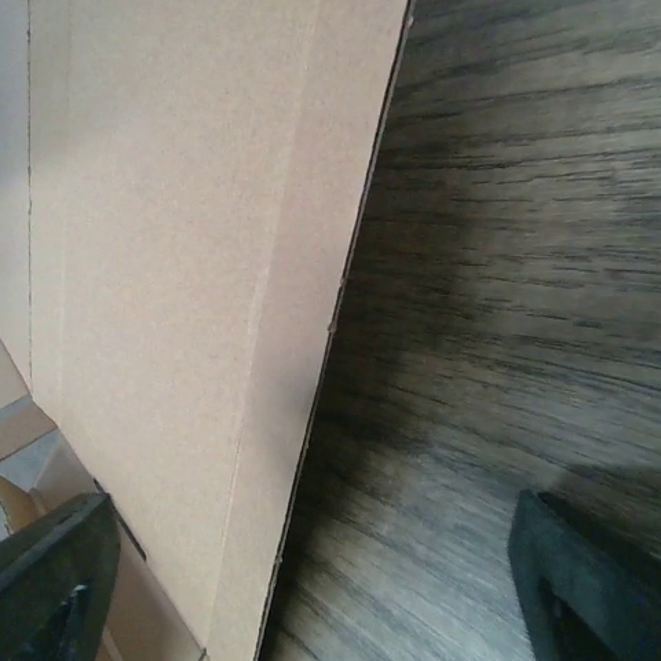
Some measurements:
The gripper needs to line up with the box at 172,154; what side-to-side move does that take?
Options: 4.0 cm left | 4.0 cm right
4.0 cm left
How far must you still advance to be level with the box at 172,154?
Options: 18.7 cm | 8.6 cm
8.6 cm
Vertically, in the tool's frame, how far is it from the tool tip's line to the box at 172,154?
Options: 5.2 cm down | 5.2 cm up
5.2 cm up
